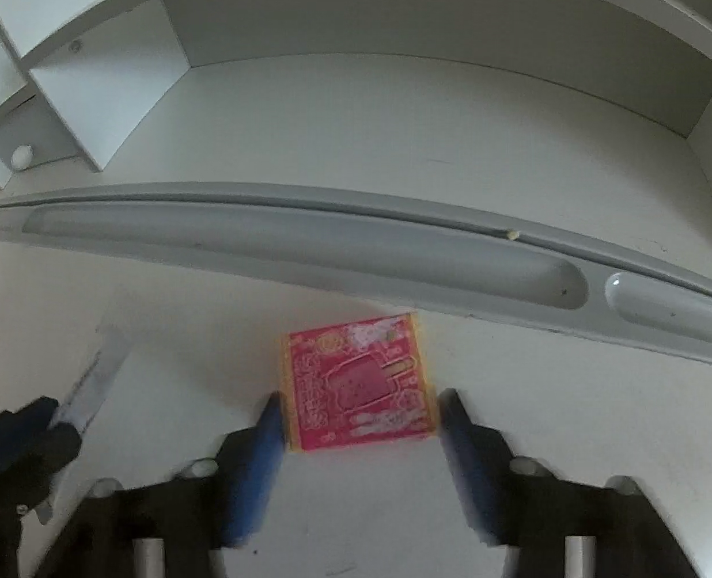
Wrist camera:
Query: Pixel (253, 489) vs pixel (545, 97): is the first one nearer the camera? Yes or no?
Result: yes
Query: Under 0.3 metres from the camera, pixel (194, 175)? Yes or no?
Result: yes
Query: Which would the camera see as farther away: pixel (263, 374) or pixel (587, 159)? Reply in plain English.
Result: It's pixel (587, 159).
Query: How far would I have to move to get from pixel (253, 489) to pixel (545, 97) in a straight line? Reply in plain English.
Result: That's roughly 0.288 metres.
